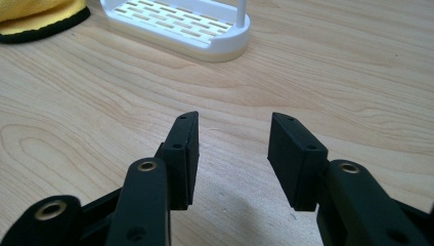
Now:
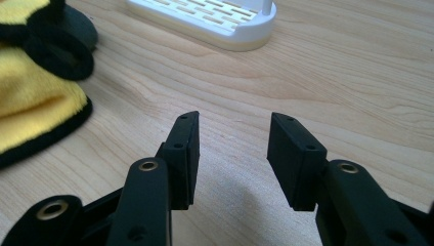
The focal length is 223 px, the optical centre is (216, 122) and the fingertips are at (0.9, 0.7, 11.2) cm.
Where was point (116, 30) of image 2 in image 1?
[97, 45]
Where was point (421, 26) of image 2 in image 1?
[386, 33]
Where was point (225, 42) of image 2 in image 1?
[203, 54]
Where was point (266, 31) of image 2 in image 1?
[243, 42]
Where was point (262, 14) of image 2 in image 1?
[236, 26]
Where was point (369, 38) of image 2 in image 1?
[339, 46]
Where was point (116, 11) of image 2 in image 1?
[97, 27]
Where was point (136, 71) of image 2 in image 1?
[116, 84]
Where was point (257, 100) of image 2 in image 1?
[233, 109]
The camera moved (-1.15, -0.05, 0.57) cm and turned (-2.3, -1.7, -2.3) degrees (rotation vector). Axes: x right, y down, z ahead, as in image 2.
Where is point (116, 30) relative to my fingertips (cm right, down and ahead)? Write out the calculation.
Same point in image 1: (97, 45)
Lens distortion: small
Without the rotation = (97, 45) rotated by (2.3, 1.7, 2.3) degrees = (107, 31)
Disparity in x = 107 - 116 = -9 px, too small to triangulate
Depth ≈ 21.8 cm
Right of the camera ≈ -9.9 cm
Down from the camera ≈ -9.1 cm
Offset = (right, down, depth) - fingertips = (-9.9, -9.1, 21.8) - (0.9, 0.7, 11.2) = (-10.8, -9.8, 10.6) cm
Would closing now pinch that exact spot? no
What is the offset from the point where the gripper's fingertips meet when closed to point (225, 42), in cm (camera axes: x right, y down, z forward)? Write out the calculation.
Same point in image 1: (203, 54)
Lens distortion: small
Without the rotation = (203, 54) rotated by (2.3, 1.7, 2.3) degrees = (212, 44)
Disparity in x = 212 - 225 = -13 px
Pixels from centre = 212 - 216 = -4 px
Depth = (focal length · move right - pixels from centre · move ahead) / disparity = (223 · (-1.15) - (-4) · 0.57) / (-13) = (-256.45 - (-2.28)) / (-13) = -254.17 / (-13) = 19.6 cm
Right of the camera = (x - centre x) · depth / focal length = (225 - 216) · 19.6 / 223 = 0.8 cm
Down from the camera = (y - centre y) · depth / focal length = (42 - 122) · 19.6 / 223 = -7.0 cm
Offset = (right, down, depth) - fingertips = (0.8, -7.0, 19.6) - (0.9, 0.7, 11.2) = (-0.1, -7.7, 8.4) cm
Would closing now pinch that exact spot? no
